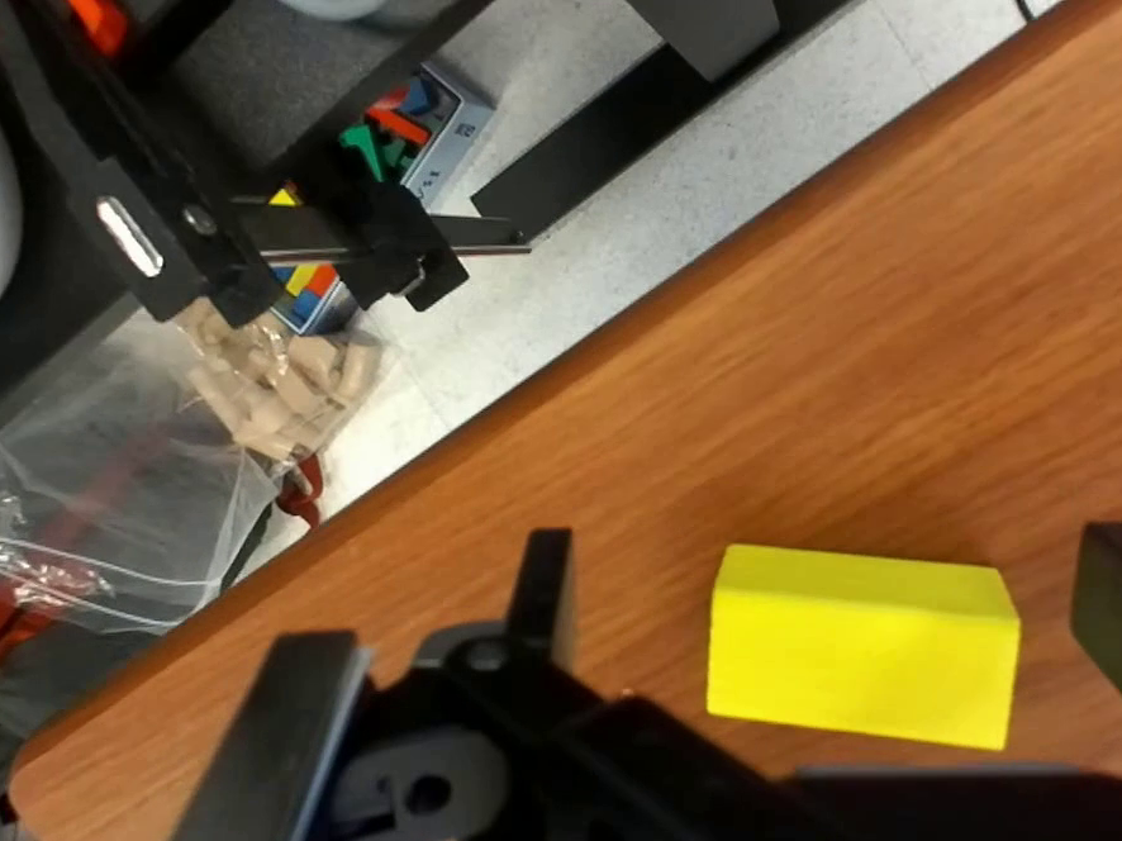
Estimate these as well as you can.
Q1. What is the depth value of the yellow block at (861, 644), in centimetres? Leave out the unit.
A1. 19.8

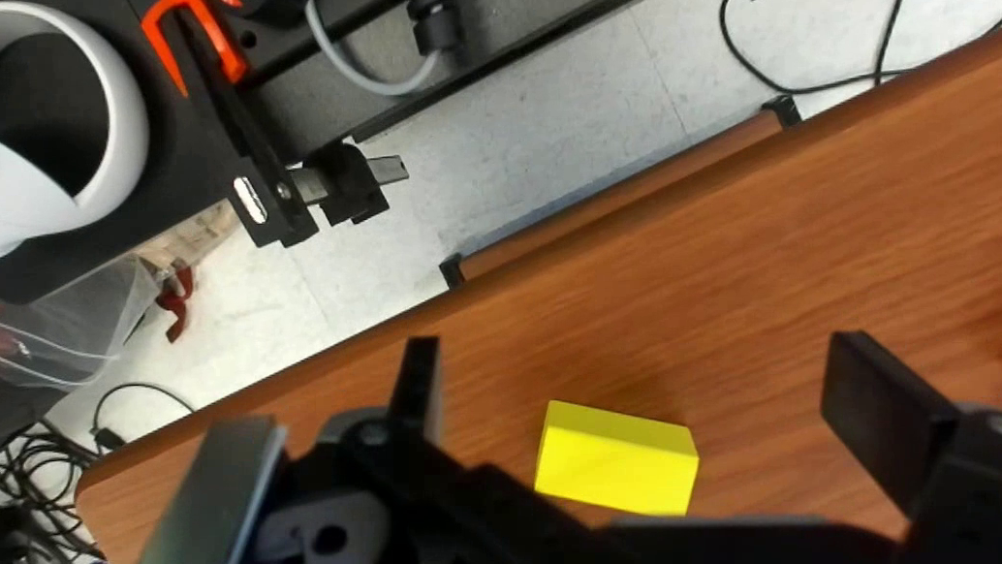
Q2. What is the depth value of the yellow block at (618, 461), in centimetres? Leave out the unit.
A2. 29.7

